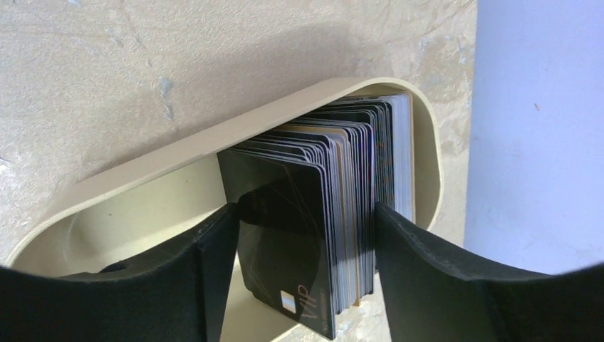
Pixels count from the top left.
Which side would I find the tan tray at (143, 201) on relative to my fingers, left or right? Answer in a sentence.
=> The lateral correction needed for the tan tray is to the left.
